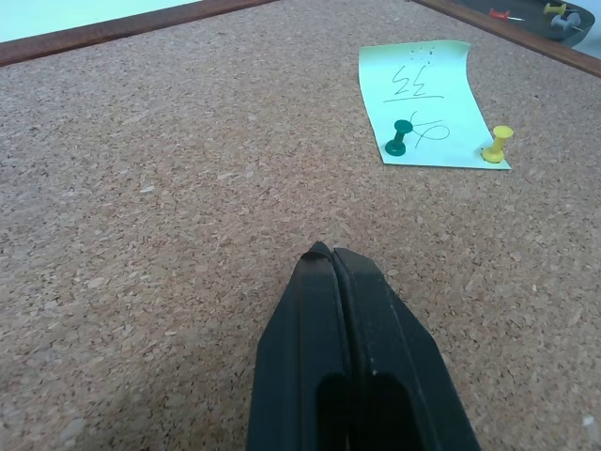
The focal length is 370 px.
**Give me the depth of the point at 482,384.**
about 9.0 centimeters

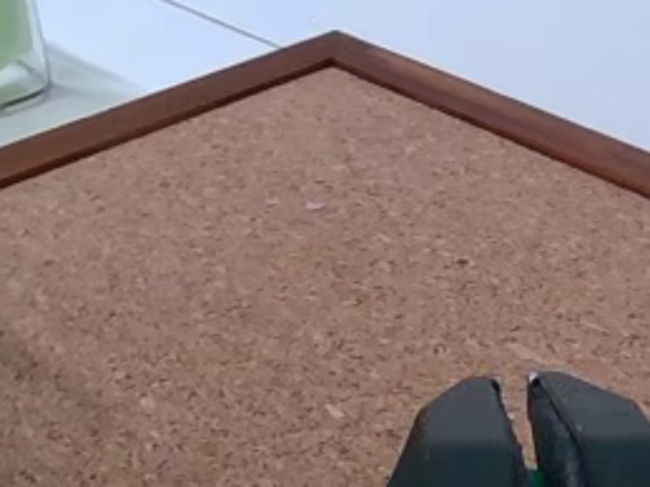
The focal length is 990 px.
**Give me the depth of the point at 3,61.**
about 33.7 centimeters

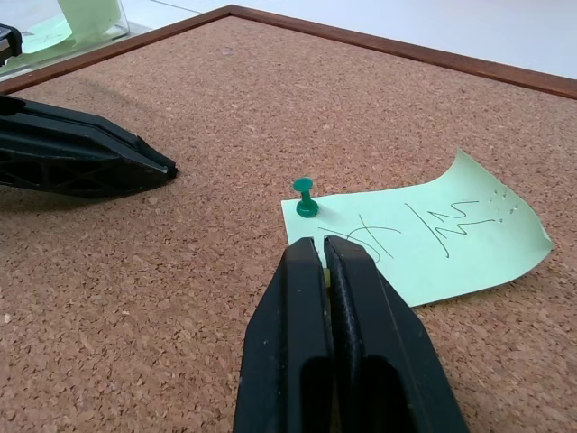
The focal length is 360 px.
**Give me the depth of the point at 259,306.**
about 7.3 centimeters

